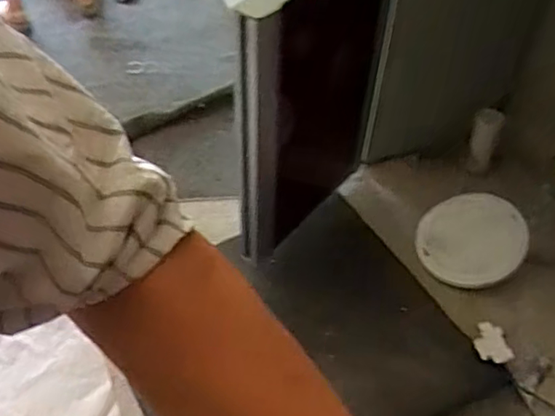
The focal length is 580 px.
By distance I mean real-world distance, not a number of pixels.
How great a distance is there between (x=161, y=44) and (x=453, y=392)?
1.832 m

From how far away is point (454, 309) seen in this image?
1.585 metres

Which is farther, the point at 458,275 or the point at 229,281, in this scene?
the point at 458,275

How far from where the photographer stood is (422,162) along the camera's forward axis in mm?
2013

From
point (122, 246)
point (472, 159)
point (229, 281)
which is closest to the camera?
point (122, 246)

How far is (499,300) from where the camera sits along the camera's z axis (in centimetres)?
155.8

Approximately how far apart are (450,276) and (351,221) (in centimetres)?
30.2

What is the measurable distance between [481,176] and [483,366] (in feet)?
2.652

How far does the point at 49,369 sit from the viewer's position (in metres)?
1.360

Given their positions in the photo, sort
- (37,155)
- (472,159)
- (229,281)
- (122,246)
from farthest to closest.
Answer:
(472,159) > (229,281) > (122,246) > (37,155)

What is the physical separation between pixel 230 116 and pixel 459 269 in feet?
2.696

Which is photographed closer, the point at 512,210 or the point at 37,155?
the point at 37,155

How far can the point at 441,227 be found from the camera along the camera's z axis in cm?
162.5

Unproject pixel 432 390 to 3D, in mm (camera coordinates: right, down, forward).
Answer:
(365, 431, 1400)

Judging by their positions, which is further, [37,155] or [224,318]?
[224,318]

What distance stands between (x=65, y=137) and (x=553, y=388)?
149.5cm

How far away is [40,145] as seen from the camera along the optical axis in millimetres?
212

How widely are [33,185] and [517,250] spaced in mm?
1527

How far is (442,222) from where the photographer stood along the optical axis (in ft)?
5.329

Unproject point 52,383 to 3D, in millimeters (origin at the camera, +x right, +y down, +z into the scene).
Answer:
(-533, 417, 1348)

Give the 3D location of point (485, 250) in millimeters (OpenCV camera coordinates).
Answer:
(556, 114, 1594)

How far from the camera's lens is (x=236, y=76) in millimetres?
2167

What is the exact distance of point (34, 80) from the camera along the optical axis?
0.771 ft
